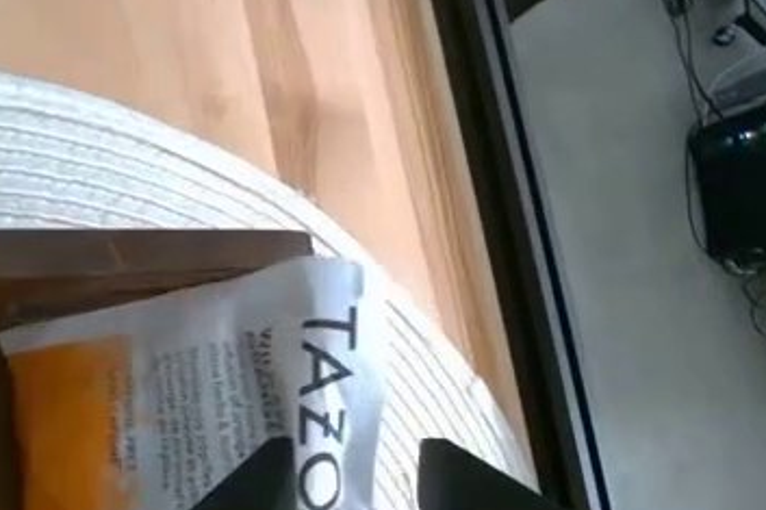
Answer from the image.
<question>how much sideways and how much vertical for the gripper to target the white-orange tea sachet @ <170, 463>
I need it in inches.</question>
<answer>left 1.2 inches, up 0.1 inches</answer>
